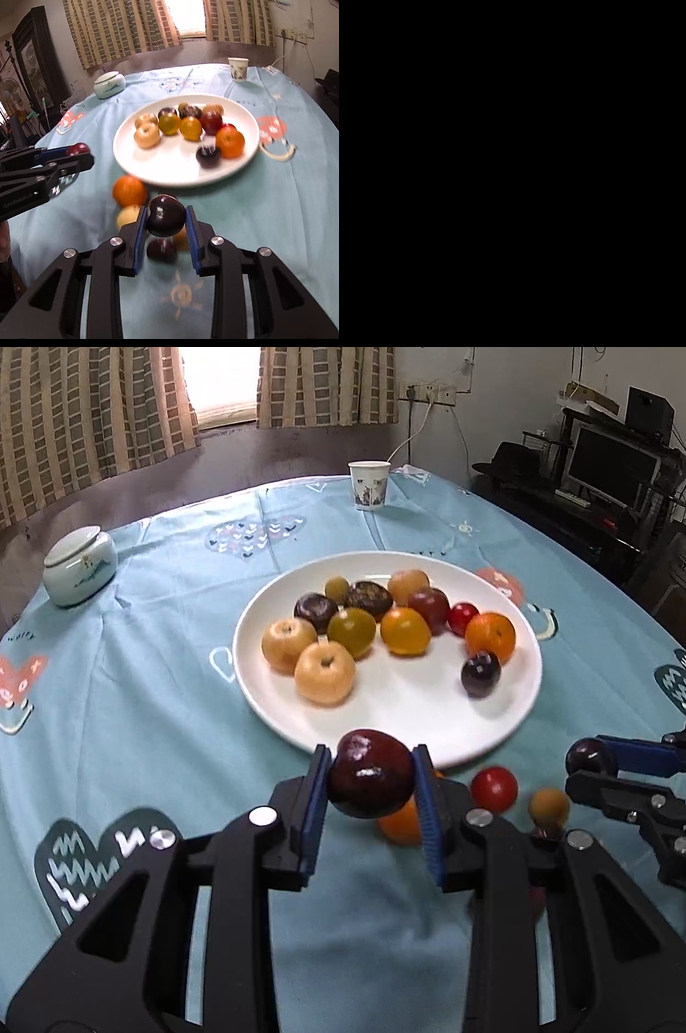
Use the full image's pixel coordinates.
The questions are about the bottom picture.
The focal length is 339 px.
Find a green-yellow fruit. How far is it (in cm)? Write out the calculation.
Pixel: (351, 630)
Endpoints: (335, 615), (371, 643)
Span in the image = sqrt((371 - 335)**2 + (643 - 615)**2) = 46 px
Actual span ~ 3.7 cm
Depth = focal length * actual span / span in the image = 339 * 3.7 / 46 = 27.3 cm
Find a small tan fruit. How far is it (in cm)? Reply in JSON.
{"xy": [549, 804], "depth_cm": 17.8}
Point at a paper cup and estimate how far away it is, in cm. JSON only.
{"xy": [368, 485], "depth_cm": 50.9}
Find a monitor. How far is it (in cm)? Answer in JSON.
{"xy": [613, 464], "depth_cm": 94.4}
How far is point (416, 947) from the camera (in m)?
0.137
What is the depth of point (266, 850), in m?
0.071
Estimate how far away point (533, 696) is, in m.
0.223
